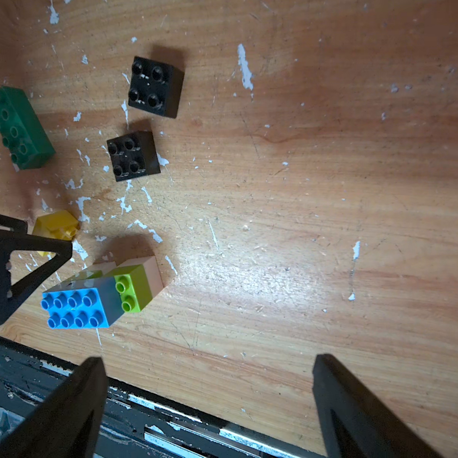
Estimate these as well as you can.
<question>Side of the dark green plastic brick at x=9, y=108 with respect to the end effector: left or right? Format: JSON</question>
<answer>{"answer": "left"}</answer>
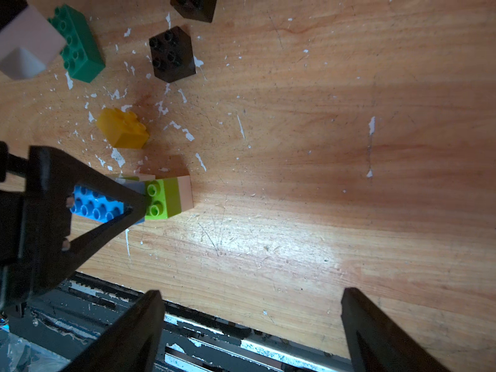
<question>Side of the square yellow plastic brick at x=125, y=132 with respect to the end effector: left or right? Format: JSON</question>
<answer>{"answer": "left"}</answer>
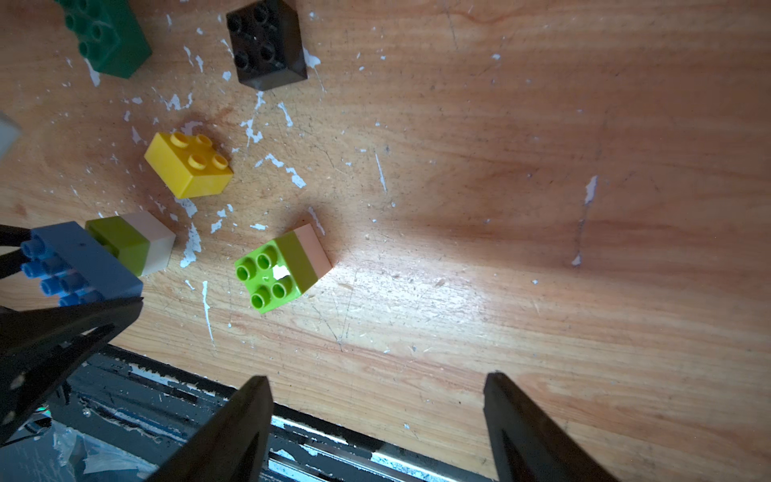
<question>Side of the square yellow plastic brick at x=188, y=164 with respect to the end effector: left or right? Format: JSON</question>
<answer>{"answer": "left"}</answer>
